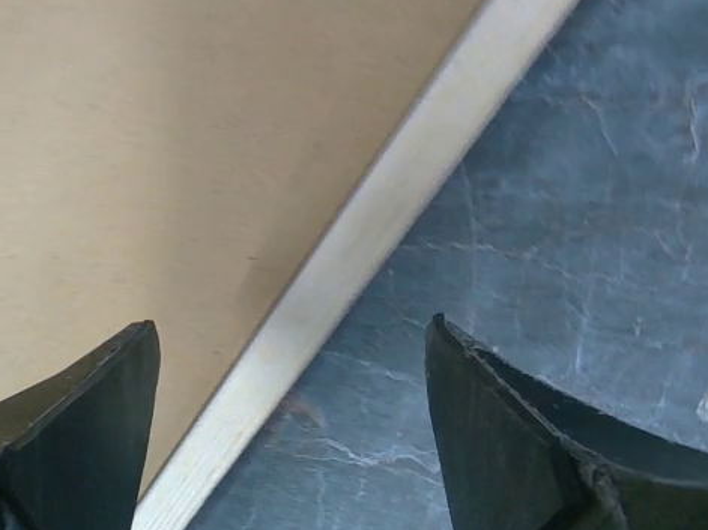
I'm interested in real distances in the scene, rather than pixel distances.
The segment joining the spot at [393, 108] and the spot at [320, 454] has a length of 11.1 cm.
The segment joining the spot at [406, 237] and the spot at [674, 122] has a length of 7.5 cm.
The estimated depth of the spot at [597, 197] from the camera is 18.1 cm.
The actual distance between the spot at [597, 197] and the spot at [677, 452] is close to 11.3 cm.
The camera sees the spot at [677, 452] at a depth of 8.0 cm.
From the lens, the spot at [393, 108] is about 17.1 cm away.
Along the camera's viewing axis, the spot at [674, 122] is 17.5 cm out.
